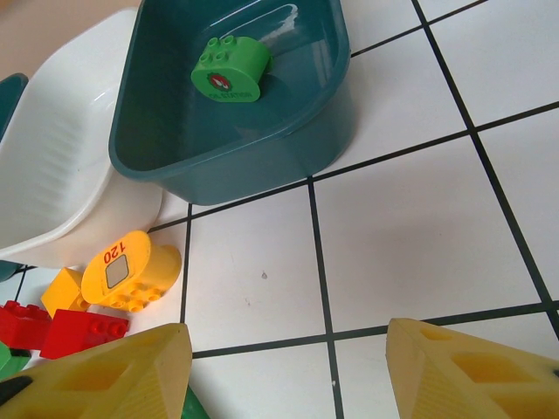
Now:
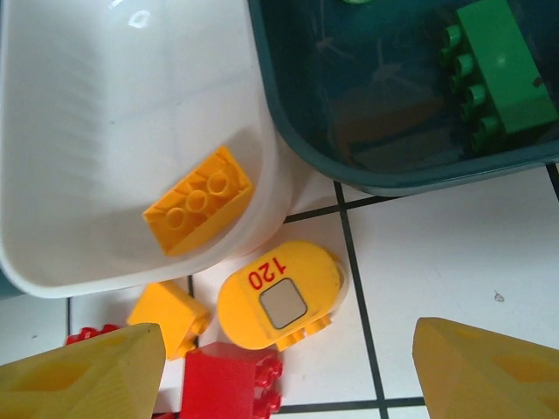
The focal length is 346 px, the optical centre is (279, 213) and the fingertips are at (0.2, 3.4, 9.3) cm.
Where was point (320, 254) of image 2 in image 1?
[143, 237]
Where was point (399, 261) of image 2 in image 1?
[212, 252]
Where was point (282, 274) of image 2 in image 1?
[122, 252]
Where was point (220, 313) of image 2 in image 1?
[83, 281]
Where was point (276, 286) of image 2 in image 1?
[116, 260]
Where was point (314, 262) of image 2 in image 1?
[139, 242]
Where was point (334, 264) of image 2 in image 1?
[150, 244]
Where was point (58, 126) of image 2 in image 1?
[37, 168]
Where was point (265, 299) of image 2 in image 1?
[108, 269]
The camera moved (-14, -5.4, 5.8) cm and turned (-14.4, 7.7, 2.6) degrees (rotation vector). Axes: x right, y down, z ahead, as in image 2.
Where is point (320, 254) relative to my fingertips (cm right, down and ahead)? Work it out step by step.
Match in image 1: (143, 237)
Lens distortion: small
Without the rotation = (143, 237) rotated by (14.4, -7.7, -2.6) degrees = (83, 156)
Disparity in x = 83 - 320 = -237 px
Pixels from centre = 83 - 279 = -196 px
Depth = (focal length * move right - pixels from centre * move ahead) / disparity = (346 * (-14) - (-196) * 5.8) / (-237) = (-4844 - (-1136.8)) / (-237) = -3707.2 / (-237) = 15.6 cm
Right of the camera = (x - centre x) * depth / focal length = (320 - 279) * 15.6 / 346 = 1.8 cm
Down from the camera = (y - centre y) * depth / focal length = (254 - 213) * 15.6 / 346 = 1.8 cm
From the fingertips = (right, down, depth) - fingertips = (1.8, 1.8, 15.6) - (0.2, 3.4, 9.3) = (1.6, -1.6, 6.3) cm
Between the fingers? no
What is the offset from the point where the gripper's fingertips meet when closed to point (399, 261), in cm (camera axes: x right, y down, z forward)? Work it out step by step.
Match in image 1: (212, 252)
Lens distortion: small
Without the rotation = (212, 252) rotated by (14.4, -7.7, -2.6) degrees = (162, 169)
Disparity in x = 162 - 399 = -237 px
Pixels from centre = 162 - 279 = -117 px
Depth = (focal length * move right - pixels from centre * move ahead) / disparity = (346 * (-14) - (-117) * 5.8) / (-237) = (-4844 - (-678.6)) / (-237) = -4165.4 / (-237) = 17.6 cm
Right of the camera = (x - centre x) * depth / focal length = (399 - 279) * 17.6 / 346 = 6.1 cm
Down from the camera = (y - centre y) * depth / focal length = (261 - 213) * 17.6 / 346 = 2.4 cm
From the fingertips = (right, down, depth) - fingertips = (6.1, 2.4, 17.6) - (0.2, 3.4, 9.3) = (5.9, -1.0, 8.3) cm
Between the fingers? no
